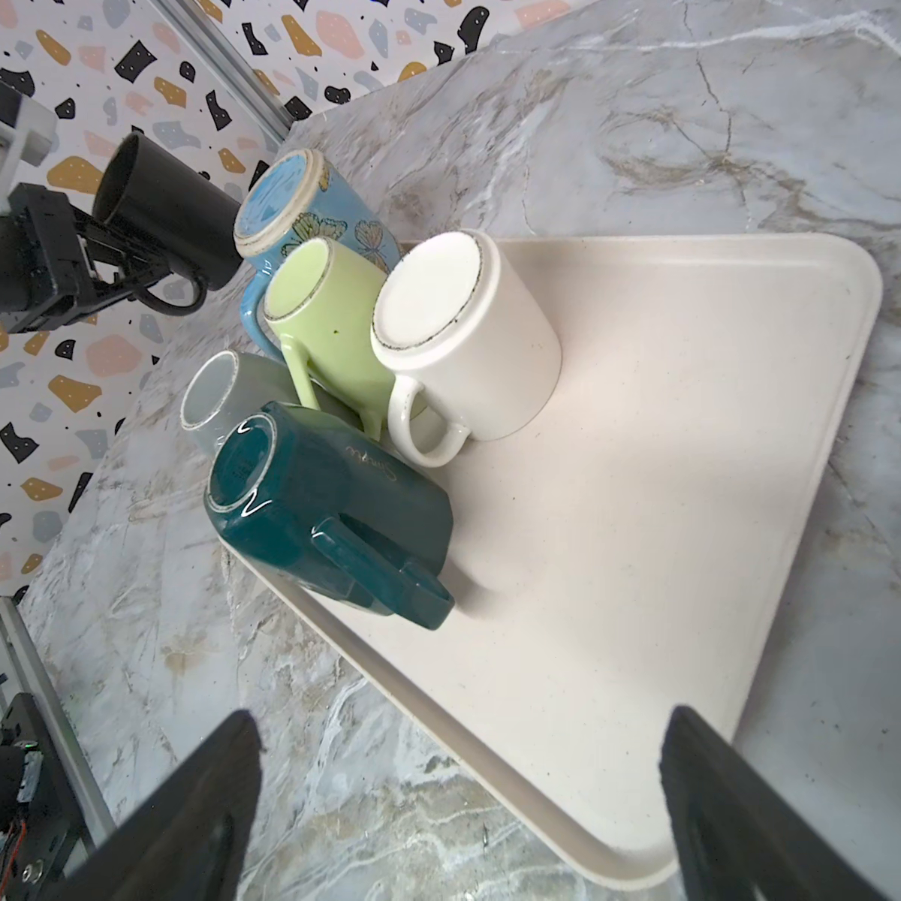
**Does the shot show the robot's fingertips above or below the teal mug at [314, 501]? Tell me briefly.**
The robot's fingertips appear below the teal mug at [314, 501] in the shot.

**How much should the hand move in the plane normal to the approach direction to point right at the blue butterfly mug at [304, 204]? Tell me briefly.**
That's 0.102 metres left and 0.074 metres up.

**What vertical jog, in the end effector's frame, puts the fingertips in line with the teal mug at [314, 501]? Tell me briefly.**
Move 0.031 metres down.

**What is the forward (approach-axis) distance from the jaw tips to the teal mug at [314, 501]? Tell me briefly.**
Approx. 0.125 metres.

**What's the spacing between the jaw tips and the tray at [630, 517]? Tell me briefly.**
Looks like 0.162 metres.

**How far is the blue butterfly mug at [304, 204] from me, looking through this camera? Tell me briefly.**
That's 0.316 metres.

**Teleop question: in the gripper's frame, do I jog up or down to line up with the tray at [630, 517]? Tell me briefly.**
The gripper should go down.

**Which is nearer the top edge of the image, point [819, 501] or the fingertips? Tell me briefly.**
Point [819, 501] is nearer the top of the image than the fingertips.

